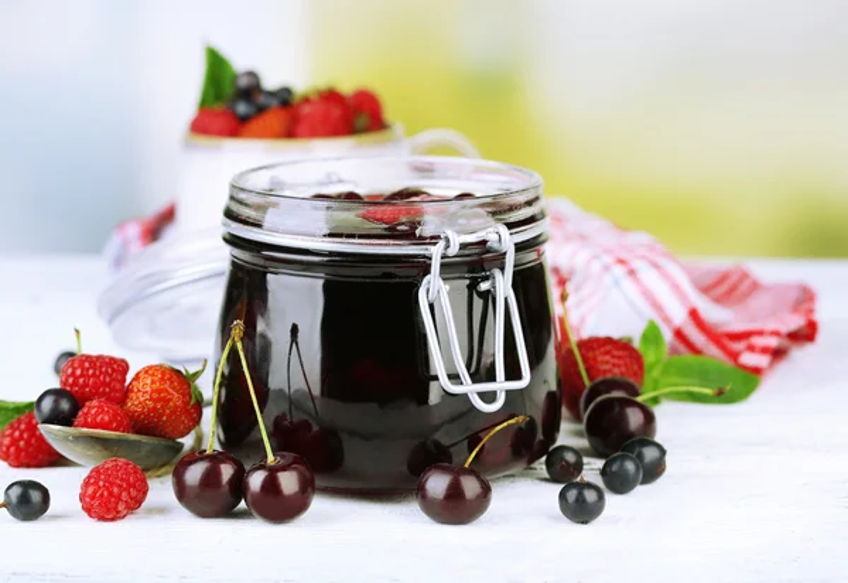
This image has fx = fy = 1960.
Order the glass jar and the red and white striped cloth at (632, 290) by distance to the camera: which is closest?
The glass jar.
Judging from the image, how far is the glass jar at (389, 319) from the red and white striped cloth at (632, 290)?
9.3 inches.
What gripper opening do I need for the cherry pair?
1.5 inches.
